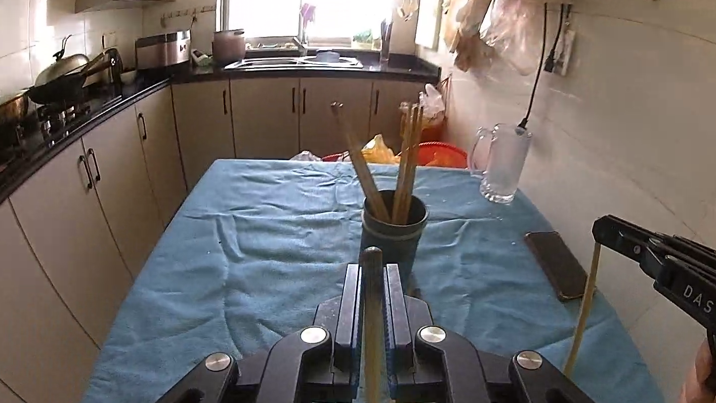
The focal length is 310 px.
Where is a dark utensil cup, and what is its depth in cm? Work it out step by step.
Location: (396, 243)
Edge pixels: (362, 228), (417, 245)
Size in pixels = √((417 - 362)² + (245 - 228)²) = 58 px
Actual size ≈ 7.1 cm
Distance from the camera = focal length × actual size / size in pixels = 310 × 7.1 / 58 = 37.9 cm
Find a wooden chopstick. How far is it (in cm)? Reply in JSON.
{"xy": [379, 210], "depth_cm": 39.2}
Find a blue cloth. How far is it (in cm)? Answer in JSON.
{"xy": [261, 243], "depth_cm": 44.0}
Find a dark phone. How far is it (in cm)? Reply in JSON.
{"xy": [562, 268], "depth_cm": 43.5}
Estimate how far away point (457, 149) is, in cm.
107.8
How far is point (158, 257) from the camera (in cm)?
37.3
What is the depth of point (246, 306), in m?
0.338
